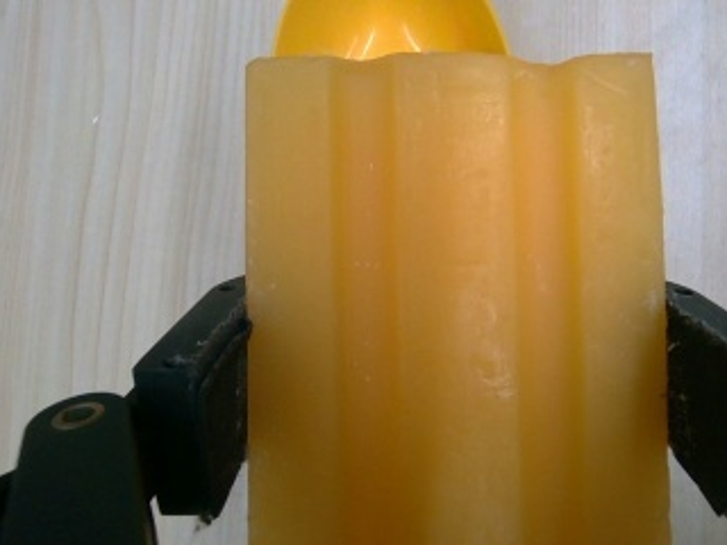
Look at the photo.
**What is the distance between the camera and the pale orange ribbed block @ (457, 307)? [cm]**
Its depth is about 7.4 cm.

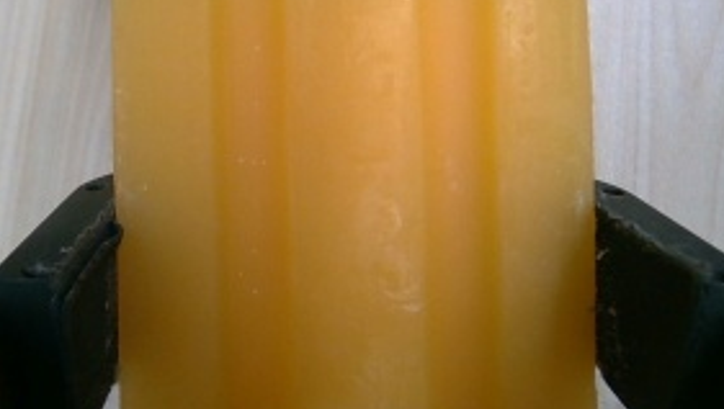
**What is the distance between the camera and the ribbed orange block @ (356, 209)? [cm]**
Its depth is about 7.5 cm.

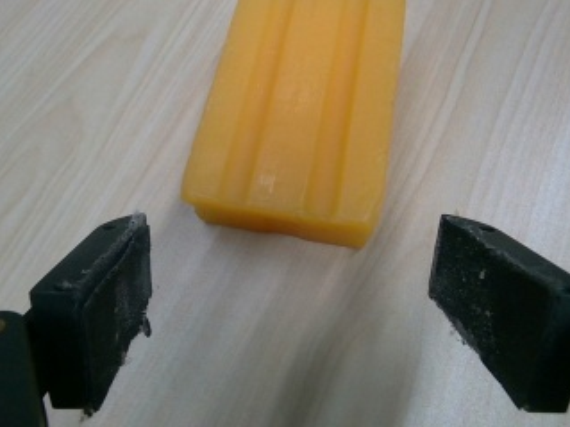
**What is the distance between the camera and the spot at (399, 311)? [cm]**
Its depth is about 14.7 cm.

